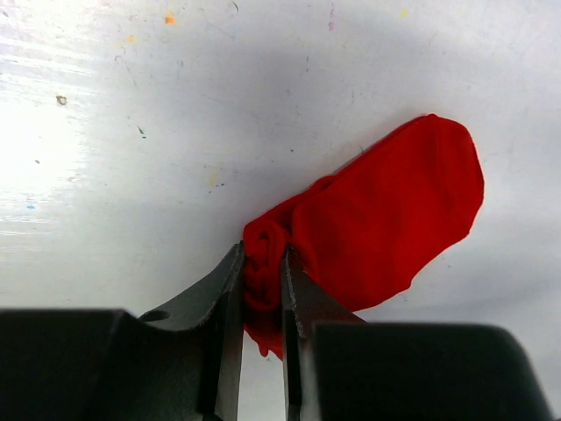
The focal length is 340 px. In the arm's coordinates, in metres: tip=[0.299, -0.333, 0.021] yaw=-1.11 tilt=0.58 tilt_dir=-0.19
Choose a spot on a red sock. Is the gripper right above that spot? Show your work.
Red sock: pixel (371, 223)
Where the gripper would land: (265, 253)
Gap right in the image ≈ 0.052 m
Gap up in the image ≈ 0.006 m
Image right, in the arm's axes = (cos(yaw), sin(yaw)) = (cos(-1.11), sin(-1.11)) = (0.445, -0.896)
Image up, in the arm's axes = (-sin(yaw), cos(yaw)) = (0.896, 0.445)
Move = gap right × image right + gap up × image up = 0.052 × (0.445, -0.896) + 0.006 × (0.896, 0.445) = (0.029, -0.044) m
Goal = tip + move = (0.299, -0.333) + (0.029, -0.044) = (0.328, -0.377) m
Distance to move = √(0.029² + (-0.044)²) = 0.053 m
Lined up (within 0.02 m)? 0.053 ≥ 0.02, so no
